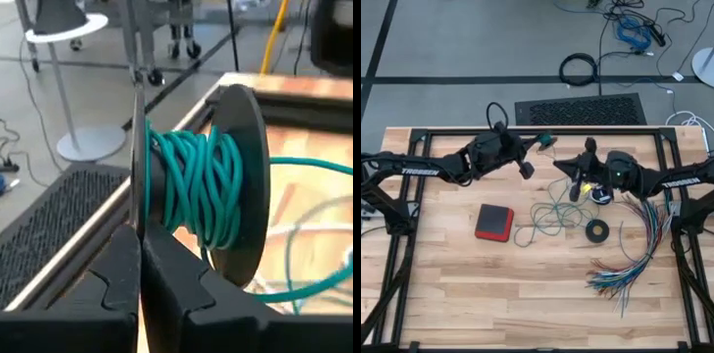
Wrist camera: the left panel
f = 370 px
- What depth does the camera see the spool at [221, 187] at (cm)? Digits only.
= 12.5
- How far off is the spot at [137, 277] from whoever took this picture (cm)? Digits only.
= 7.2
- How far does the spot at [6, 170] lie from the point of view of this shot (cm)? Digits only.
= 183.9
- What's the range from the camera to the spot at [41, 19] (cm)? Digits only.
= 156.2
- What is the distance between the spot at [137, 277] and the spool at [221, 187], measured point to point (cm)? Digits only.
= 6.0
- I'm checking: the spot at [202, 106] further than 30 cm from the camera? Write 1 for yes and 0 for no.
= 1
